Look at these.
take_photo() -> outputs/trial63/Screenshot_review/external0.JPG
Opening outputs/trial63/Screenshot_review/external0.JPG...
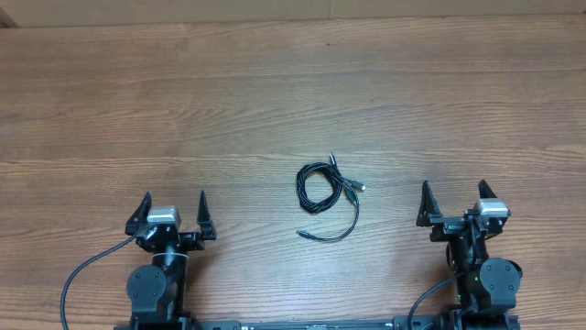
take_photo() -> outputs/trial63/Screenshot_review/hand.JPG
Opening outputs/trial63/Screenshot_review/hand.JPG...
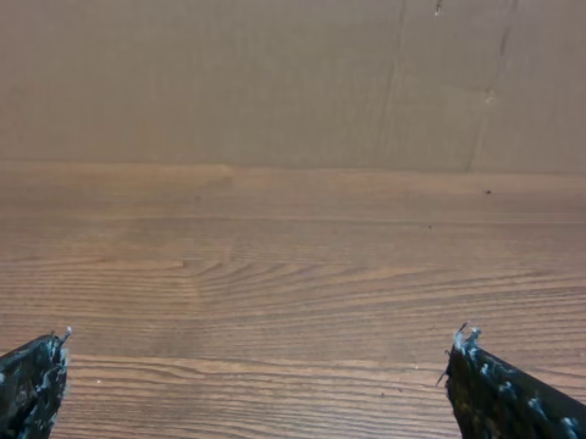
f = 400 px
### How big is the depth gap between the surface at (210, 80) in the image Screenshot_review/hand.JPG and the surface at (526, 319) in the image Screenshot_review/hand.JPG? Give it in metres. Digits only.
0.201

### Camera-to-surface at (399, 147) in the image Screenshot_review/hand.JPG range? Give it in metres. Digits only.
0.623

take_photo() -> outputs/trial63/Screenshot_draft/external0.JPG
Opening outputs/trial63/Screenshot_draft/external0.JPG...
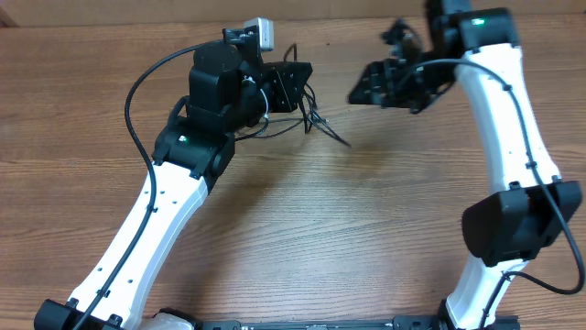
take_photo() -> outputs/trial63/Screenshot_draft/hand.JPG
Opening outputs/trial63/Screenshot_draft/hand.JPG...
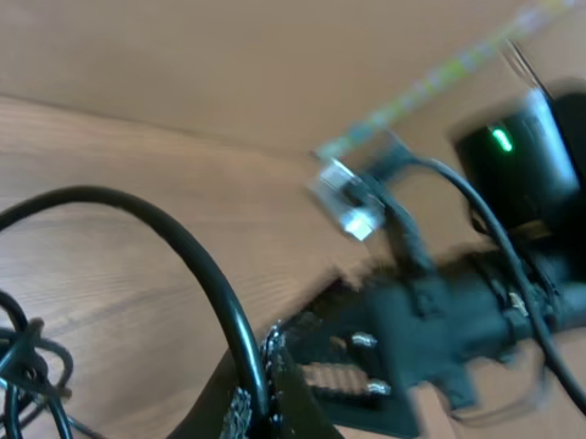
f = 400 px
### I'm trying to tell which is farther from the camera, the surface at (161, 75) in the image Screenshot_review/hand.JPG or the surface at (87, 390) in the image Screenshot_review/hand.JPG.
surface at (161, 75) in the image Screenshot_review/hand.JPG

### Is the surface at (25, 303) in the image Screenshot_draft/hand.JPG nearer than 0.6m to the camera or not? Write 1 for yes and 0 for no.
1

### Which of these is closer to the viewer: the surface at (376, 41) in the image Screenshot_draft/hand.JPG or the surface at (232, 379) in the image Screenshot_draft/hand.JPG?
surface at (232, 379) in the image Screenshot_draft/hand.JPG

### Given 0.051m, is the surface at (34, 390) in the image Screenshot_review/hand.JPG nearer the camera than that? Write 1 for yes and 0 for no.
0

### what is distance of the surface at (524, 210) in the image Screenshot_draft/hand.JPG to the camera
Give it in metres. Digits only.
0.216

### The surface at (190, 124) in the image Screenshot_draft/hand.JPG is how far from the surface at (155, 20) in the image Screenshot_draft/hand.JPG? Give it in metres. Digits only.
0.209

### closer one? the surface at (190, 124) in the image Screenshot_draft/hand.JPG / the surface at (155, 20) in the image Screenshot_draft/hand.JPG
surface at (155, 20) in the image Screenshot_draft/hand.JPG

